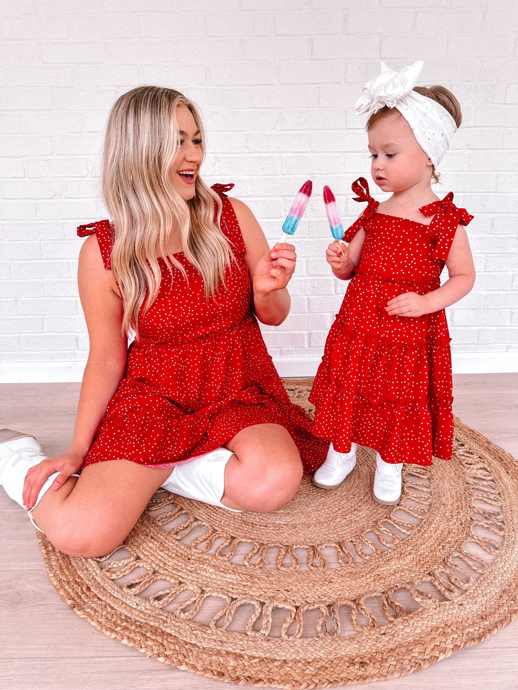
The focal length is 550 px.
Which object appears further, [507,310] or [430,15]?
[507,310]

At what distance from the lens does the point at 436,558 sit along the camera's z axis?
1317mm

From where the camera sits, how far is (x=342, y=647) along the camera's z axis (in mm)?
1093

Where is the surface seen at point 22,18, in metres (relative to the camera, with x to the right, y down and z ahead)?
(-0.82, -1.13, 1.90)

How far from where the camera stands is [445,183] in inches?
81.8

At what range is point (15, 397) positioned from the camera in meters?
2.22

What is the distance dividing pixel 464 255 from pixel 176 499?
1006 mm

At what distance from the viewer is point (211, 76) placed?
195cm

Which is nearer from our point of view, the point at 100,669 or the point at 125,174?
the point at 100,669

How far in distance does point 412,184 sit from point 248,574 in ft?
3.35

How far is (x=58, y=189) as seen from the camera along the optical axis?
6.81 ft

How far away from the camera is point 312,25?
6.25 ft

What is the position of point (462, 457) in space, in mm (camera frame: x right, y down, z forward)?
(635, 351, 1711)

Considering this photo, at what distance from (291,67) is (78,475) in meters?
1.54

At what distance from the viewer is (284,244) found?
1.29m

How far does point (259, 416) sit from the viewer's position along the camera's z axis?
1.50 metres

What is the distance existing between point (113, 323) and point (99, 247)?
0.69ft

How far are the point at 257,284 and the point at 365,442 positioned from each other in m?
0.51

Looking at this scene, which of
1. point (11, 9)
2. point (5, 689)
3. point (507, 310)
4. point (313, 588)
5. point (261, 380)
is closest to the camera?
point (5, 689)

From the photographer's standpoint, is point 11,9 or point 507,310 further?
point 507,310

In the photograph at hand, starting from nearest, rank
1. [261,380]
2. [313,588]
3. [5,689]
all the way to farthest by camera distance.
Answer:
1. [5,689]
2. [313,588]
3. [261,380]

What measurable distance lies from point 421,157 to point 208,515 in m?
1.06

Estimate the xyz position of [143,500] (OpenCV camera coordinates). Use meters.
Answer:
(-0.29, 0.39, 1.38)
